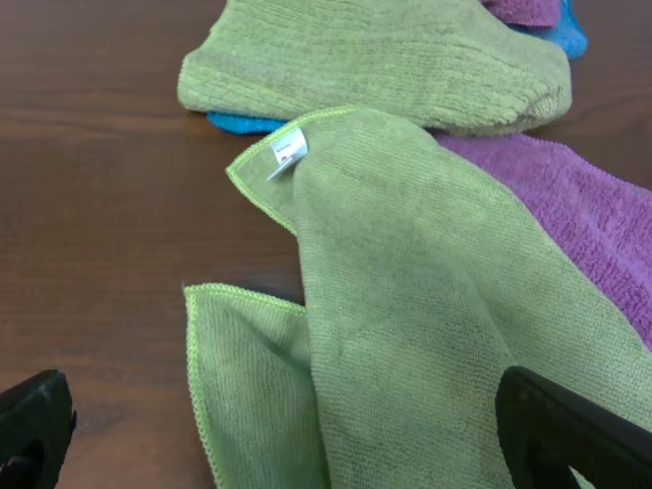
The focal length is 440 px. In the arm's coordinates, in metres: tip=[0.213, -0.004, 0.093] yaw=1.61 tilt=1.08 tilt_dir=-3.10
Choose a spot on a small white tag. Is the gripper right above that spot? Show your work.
Small white tag: at (288, 148)
Spot straight below the gripper: (276, 480)
Error right in the picture ≈ 0.005 m
Error up in the picture ≈ 0.168 m
Picture right, in the arm's axes = (cos(yaw), sin(yaw)) = (cos(1.61), sin(1.61)) = (-0.039, 0.999)
Picture up, in the arm's axes = (-sin(yaw), cos(yaw)) = (-0.999, -0.039)
Move = error right × picture right + error up × picture up = 0.005 × (-0.039, 0.999) + 0.168 × (-0.999, -0.039) = (-0.168, -0.002) m
Target = tip + move = (0.213, -0.004) + (-0.168, -0.002) = (0.045, -0.006) m
Length of the move = √((-0.168)² + (-0.002)²) = 0.168 m
Lined up (within 0.02 m)? 0.168 ≥ 0.02, so no
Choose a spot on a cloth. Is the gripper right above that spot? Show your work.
Cloth: at (421, 59)
Spot straight below the gripper: (276, 480)
Error right in the picture ≈ 0.081 m
Error up in the picture ≈ 0.212 m
Picture right, in the arm's axes = (cos(yaw), sin(yaw)) = (cos(1.61), sin(1.61)) = (-0.039, 0.999)
Picture up, in the arm's axes = (-sin(yaw), cos(yaw)) = (-0.999, -0.039)
Move = error right × picture right + error up × picture up = 0.081 × (-0.039, 0.999) + 0.212 × (-0.999, -0.039) = (-0.215, 0.073) m
Target = tip + move = (0.213, -0.004) + (-0.215, 0.073) = (-0.002, 0.069) m
Length of the move = √((-0.215)² + 0.073²) = 0.227 m
Lined up (within 0.02 m)? 0.227 ≥ 0.02, so no
